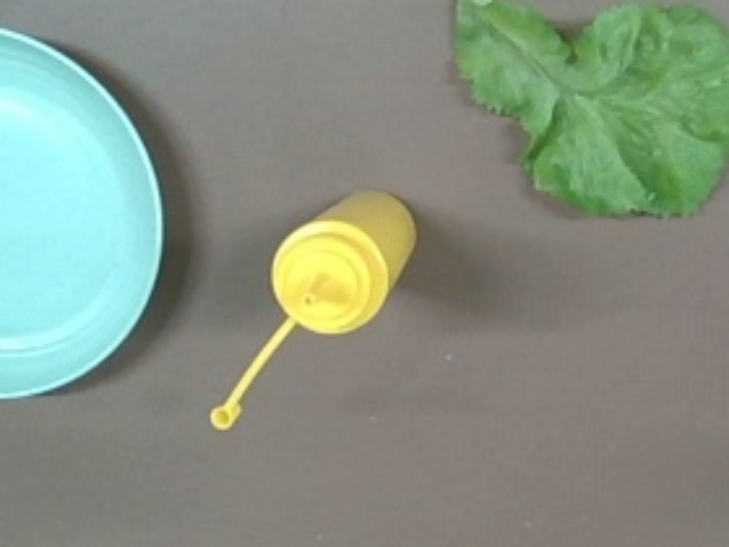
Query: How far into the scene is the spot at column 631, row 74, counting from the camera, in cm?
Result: The spot at column 631, row 74 sits about 51.3 cm away.
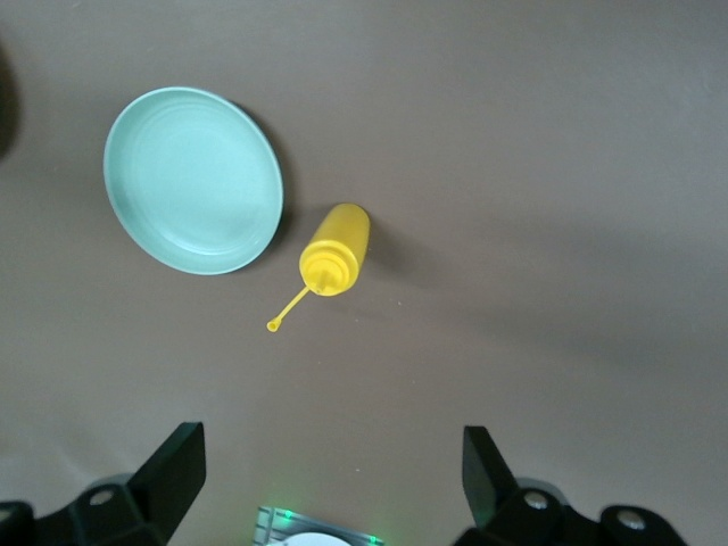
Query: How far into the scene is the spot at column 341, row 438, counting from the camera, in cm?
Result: The spot at column 341, row 438 sits about 60.1 cm away.
